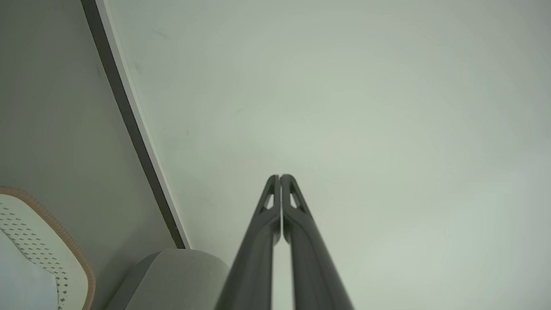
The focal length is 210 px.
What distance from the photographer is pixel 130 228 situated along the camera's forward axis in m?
0.689

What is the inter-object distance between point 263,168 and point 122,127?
1.547 feet

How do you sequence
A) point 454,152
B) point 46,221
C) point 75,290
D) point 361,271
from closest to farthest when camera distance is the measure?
1. point 46,221
2. point 75,290
3. point 454,152
4. point 361,271

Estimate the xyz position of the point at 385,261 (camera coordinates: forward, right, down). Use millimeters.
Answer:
(963, 511, 454)

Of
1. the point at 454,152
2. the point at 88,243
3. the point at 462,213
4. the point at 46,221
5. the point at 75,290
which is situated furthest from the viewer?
the point at 462,213

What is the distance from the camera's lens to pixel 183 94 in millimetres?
614

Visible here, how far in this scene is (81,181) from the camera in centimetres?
51.8

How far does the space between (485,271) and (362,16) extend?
1309mm

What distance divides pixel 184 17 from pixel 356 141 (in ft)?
1.934

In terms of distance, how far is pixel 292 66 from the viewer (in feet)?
1.850

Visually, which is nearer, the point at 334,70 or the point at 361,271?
the point at 334,70

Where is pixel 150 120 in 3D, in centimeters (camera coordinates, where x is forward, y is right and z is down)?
(66.0, -39.9, -13.9)

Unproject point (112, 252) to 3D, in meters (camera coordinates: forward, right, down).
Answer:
(0.613, -0.495, 0.268)

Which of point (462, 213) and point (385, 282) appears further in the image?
point (385, 282)

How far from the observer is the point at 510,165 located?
66.9cm

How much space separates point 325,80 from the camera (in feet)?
1.897

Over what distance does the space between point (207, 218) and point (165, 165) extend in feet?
0.906

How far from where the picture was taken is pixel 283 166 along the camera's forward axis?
72.7cm

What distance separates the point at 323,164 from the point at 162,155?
1.836ft

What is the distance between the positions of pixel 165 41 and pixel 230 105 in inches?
9.06

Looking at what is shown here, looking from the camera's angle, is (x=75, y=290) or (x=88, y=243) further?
(x=88, y=243)

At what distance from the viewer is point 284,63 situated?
1.838 ft

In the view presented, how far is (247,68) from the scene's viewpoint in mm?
569
